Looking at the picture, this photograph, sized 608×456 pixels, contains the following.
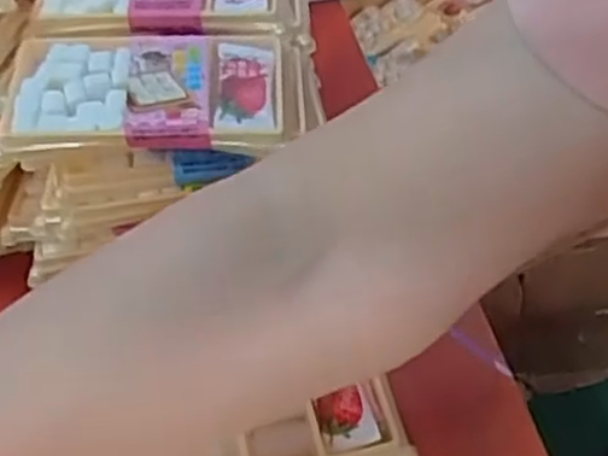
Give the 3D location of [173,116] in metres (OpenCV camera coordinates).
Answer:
(-0.059, -0.050, 0.383)

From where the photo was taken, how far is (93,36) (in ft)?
1.403

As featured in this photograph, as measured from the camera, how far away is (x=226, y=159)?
1.327ft

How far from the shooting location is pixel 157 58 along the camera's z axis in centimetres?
40.8

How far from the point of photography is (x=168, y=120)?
383 mm

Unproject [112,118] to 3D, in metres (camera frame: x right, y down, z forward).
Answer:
(-0.086, -0.049, 0.386)

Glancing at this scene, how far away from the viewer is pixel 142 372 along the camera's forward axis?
0.282 metres

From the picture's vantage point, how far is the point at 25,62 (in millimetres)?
410

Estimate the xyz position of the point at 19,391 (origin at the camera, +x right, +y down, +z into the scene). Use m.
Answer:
(-0.091, 0.052, 0.274)

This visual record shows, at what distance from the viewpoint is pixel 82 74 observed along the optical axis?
405 mm

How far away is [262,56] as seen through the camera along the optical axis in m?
0.422

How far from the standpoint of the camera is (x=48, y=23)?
0.439 metres
